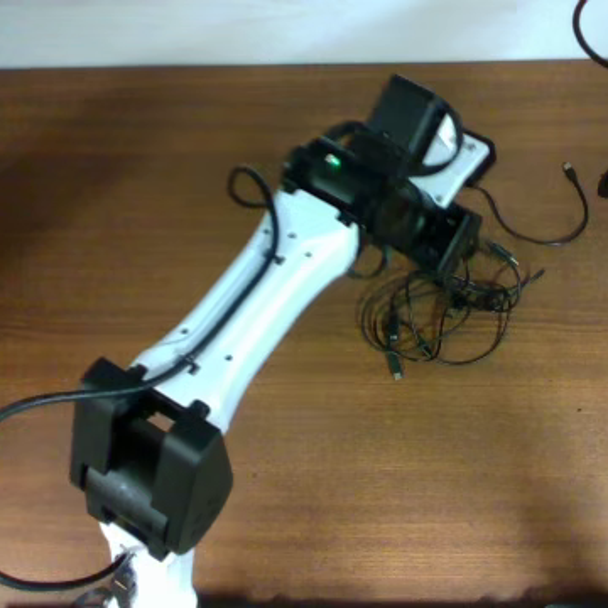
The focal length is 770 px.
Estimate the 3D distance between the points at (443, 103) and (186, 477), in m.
0.356
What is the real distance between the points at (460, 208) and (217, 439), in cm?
34.6
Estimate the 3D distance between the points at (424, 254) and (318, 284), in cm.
18.8
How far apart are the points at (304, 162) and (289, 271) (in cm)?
9.1
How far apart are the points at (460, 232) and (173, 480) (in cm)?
35.5
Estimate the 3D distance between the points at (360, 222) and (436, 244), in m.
0.176
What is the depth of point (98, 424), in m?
0.470
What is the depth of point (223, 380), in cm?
47.4
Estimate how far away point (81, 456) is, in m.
0.494
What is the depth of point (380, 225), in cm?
57.2
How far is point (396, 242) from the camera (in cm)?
69.1
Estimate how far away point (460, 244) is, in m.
0.717
